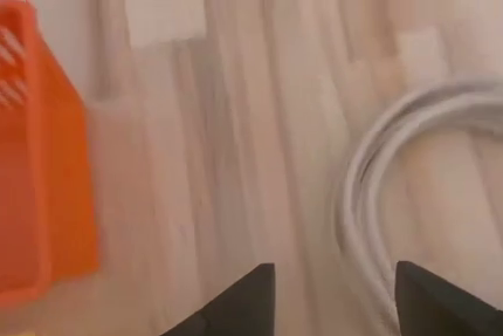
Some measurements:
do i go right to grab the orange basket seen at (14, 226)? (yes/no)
No.
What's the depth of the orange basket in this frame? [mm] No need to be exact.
180
